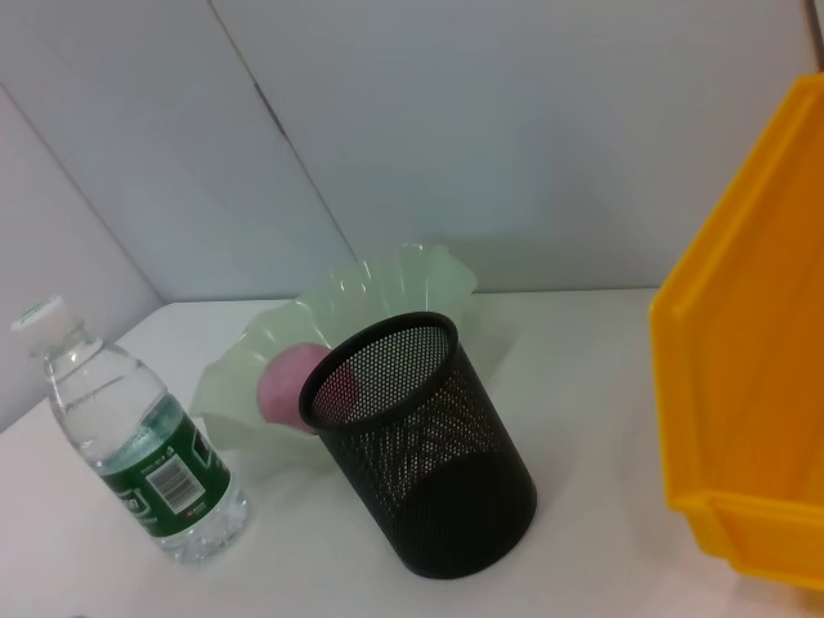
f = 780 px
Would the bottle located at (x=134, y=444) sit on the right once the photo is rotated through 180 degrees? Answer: yes
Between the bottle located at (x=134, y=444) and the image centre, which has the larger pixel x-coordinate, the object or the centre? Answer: the centre
